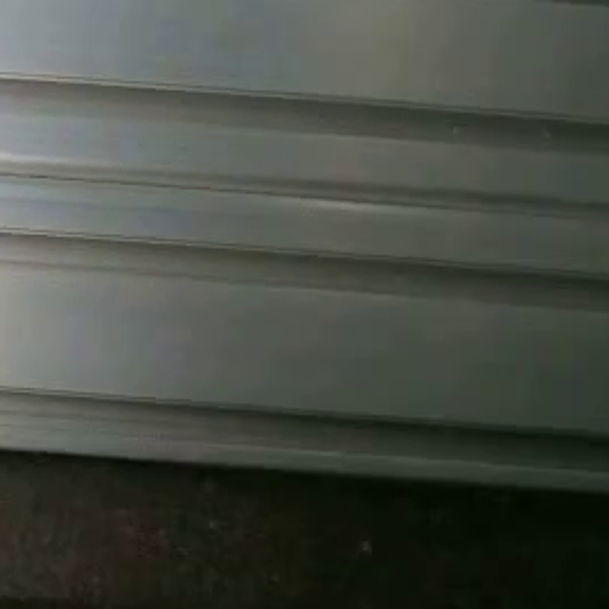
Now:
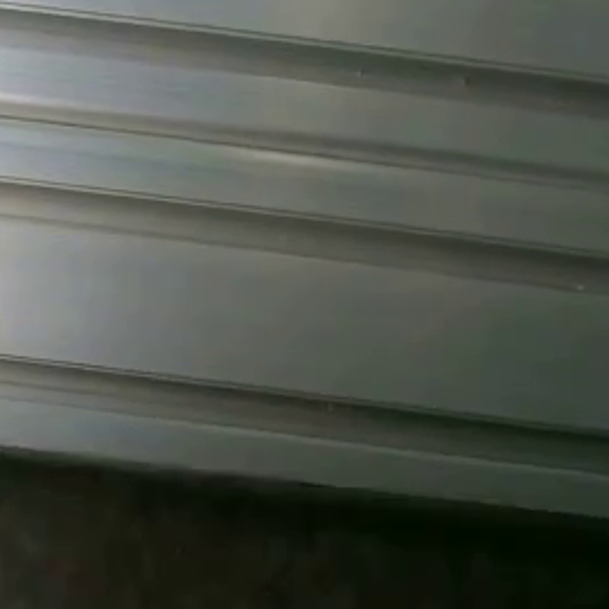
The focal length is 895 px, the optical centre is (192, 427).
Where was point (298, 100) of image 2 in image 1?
[410, 159]
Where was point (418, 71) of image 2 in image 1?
[515, 128]
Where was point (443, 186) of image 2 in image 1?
[543, 229]
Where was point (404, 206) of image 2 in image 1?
[509, 248]
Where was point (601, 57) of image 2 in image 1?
out of view
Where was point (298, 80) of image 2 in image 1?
[409, 141]
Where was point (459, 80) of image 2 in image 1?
[552, 134]
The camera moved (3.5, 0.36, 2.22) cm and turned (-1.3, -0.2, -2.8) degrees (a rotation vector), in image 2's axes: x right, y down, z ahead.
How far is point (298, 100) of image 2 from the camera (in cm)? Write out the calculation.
Same point in image 1: (410, 159)
Lens distortion: small
Corrected for the turn = (410, 159) rotated by (1.3, 0.2, 2.8) degrees = (428, 148)
Disparity in x = 428 − 298 = 130 px
Pixels from centre = 428 − 192 = 236 px
Depth = (focal length × move right − pixels from centre × move ahead) / disparity = (895 × 3.5 − 236 × 2.22) / 130 = (3132.5 − 523.92) / 130 = 2608.58 / 130 = 20.1 cm
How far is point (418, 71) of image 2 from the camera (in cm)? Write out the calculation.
Same point in image 1: (515, 128)
Lens distortion: small
Corrected for the turn = (515, 128) rotated by (1.3, 0.2, 2.8) degrees = (536, 121)
Disparity in x = 536 − 418 = 118 px
Pixels from centre = 536 − 192 = 344 px
Depth = (focal length × move right − pixels from centre × move ahead) / disparity = (895 × 3.5 − 344 × 2.22) / 118 = (3132.5 − 763.68) / 118 = 2368.82 / 118 = 20.1 cm
